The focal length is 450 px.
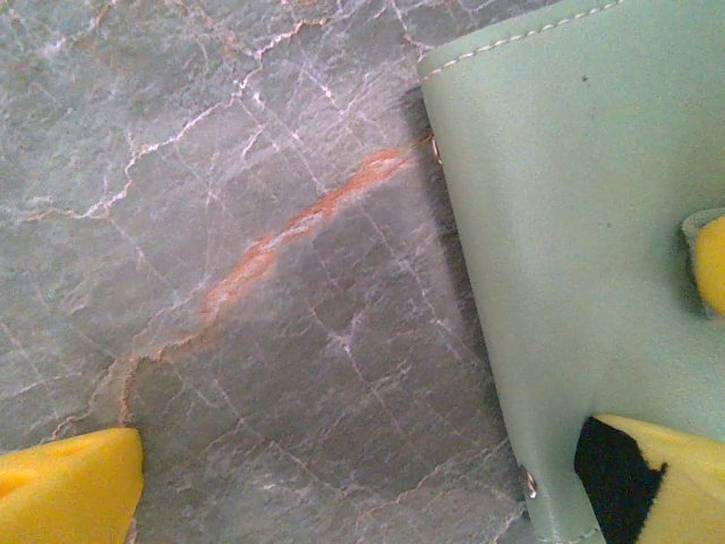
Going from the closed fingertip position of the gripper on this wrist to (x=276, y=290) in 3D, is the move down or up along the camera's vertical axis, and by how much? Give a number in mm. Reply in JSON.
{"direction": "up", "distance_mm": 31}

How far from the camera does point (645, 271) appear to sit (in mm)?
84

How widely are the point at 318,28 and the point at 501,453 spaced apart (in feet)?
0.328

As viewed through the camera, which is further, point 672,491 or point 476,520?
point 476,520

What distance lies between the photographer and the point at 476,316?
0.320 ft

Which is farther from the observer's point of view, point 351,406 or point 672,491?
point 351,406

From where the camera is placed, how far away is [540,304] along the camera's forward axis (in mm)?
83

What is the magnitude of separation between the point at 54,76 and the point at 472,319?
99 mm

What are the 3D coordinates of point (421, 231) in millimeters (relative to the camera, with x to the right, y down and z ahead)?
(14, -9, 95)

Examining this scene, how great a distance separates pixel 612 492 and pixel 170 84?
0.117 meters

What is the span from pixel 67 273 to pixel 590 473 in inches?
4.56

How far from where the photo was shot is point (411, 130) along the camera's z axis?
9.2 cm

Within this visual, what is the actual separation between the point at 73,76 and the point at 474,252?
0.086 m

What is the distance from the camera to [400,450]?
0.100 m

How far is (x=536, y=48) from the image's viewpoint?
7.5cm

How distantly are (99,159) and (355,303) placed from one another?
6.0 cm

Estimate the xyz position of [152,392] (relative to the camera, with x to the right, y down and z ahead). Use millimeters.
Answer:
(-44, 26, 95)

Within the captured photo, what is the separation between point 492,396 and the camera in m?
0.100

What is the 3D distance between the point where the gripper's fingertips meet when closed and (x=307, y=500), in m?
0.021

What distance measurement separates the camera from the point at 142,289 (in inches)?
3.63

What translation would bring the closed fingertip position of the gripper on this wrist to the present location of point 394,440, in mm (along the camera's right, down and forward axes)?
(7, 3, 6)

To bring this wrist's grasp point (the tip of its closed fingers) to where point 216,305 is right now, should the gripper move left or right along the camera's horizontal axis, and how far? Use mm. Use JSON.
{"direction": "left", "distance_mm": 31}

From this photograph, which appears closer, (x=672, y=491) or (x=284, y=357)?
(x=672, y=491)

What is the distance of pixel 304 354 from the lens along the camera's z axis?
0.096 metres

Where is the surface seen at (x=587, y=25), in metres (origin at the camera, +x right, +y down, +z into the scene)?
(0.039, -0.042, 0.075)
